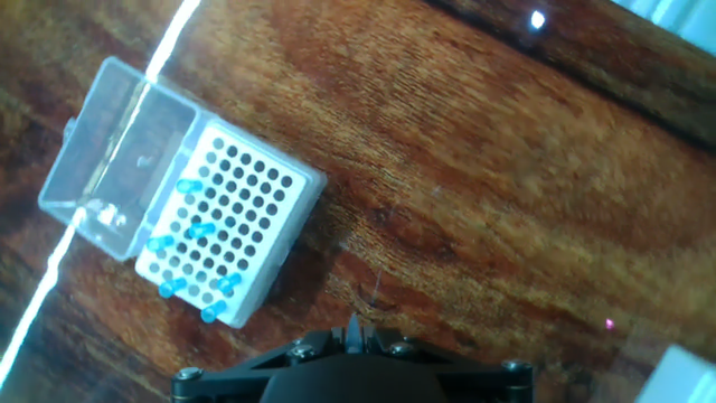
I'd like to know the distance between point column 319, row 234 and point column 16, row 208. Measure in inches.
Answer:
10 in
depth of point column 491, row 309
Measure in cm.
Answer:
41 cm
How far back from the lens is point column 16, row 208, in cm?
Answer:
42 cm
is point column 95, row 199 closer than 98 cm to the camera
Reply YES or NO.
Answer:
YES
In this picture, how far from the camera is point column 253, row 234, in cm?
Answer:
36 cm
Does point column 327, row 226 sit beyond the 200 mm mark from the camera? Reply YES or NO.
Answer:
YES
